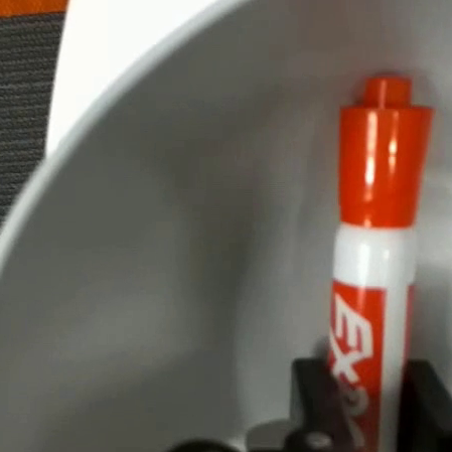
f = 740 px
The distance separating the grey bowl at [109, 317] and the red Expo marker at [375, 261] is roughly 0.053 m.
The red Expo marker at [375, 261] has a width of 0.016 m.
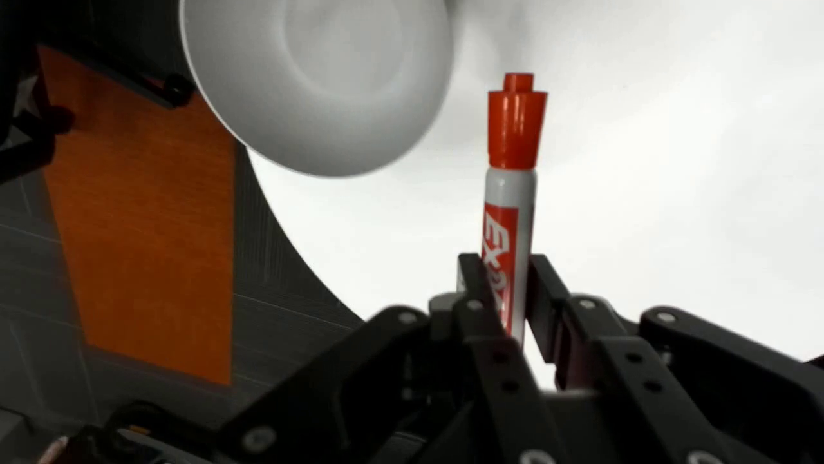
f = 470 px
The distance separating the red marker at [509, 193] and the red cap at [515, 129] is roughly 0.020 m.
The red cap at [515, 129] has a width of 0.016 m.
